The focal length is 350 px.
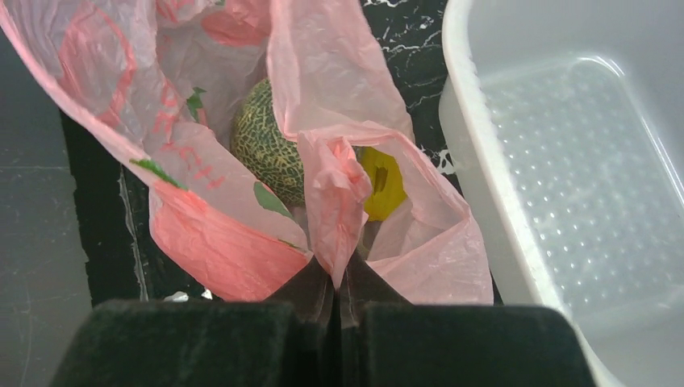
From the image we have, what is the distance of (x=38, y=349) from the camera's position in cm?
34.4

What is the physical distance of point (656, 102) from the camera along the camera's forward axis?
0.37 meters

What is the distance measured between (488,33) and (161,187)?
0.31m

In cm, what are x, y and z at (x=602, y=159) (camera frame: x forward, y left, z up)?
(37.1, -27.9, 4.1)

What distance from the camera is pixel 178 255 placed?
0.486ft

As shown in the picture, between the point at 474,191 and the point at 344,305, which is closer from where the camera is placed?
the point at 344,305

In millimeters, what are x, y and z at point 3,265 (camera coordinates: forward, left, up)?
(362, 354, -72)

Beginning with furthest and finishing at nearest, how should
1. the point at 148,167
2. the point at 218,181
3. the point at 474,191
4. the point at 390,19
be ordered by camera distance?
the point at 390,19
the point at 474,191
the point at 218,181
the point at 148,167

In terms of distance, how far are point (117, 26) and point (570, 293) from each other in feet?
1.37

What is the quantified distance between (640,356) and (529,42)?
0.30 meters

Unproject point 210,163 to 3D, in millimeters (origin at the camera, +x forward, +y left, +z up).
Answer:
(208, 79, 20)

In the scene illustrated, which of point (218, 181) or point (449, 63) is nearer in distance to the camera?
point (218, 181)

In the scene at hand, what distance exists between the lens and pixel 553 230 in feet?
1.17

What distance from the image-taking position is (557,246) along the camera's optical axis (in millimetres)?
352

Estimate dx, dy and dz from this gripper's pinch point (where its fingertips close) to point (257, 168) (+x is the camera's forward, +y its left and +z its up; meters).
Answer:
(0.119, 0.063, 0.041)

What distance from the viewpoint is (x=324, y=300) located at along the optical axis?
0.08 meters

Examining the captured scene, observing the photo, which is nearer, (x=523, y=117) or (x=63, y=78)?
(x=63, y=78)

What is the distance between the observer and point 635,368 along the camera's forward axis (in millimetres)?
257

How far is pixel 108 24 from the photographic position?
16.4 cm

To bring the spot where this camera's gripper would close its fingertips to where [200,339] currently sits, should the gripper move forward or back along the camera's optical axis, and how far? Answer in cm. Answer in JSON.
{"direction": "back", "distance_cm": 11.8}

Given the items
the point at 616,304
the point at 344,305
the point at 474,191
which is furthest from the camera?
the point at 616,304

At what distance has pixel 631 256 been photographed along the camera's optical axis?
348mm

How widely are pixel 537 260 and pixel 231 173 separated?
0.624ft

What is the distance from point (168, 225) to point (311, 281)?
86mm

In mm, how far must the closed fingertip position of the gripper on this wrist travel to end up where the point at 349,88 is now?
91

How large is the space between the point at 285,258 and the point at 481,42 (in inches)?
11.78

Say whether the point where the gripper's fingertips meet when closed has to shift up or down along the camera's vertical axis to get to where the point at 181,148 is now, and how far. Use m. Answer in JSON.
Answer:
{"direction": "up", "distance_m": 0.047}
